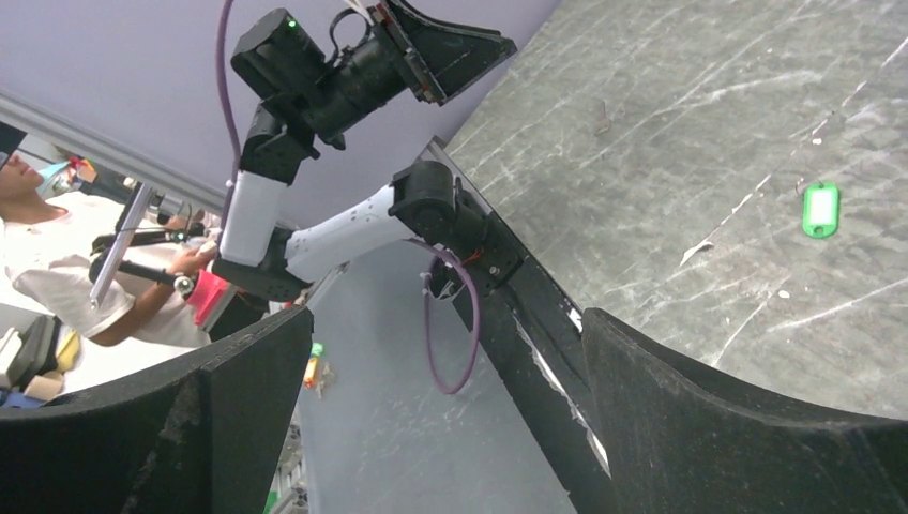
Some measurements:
sideways alignment to the green key tag (cm; use signs: + is right): 30.0
jaw tips to the green key tag forward along the gripper's axis (cm): 20.0
